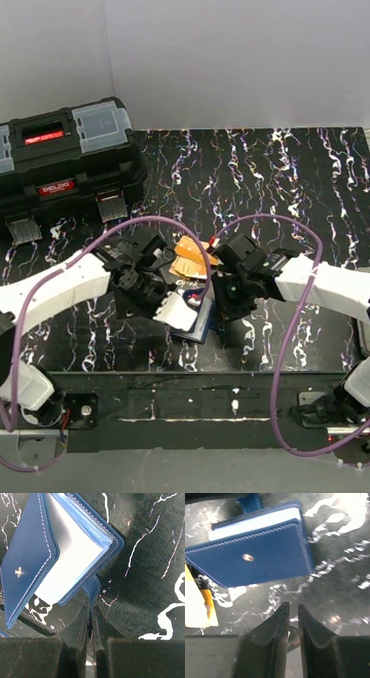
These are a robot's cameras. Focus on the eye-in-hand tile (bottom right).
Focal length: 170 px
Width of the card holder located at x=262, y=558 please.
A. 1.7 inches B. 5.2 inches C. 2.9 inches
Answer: C
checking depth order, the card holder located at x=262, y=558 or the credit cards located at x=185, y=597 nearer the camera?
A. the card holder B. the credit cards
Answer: A
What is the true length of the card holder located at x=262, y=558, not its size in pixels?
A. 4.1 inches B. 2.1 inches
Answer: A
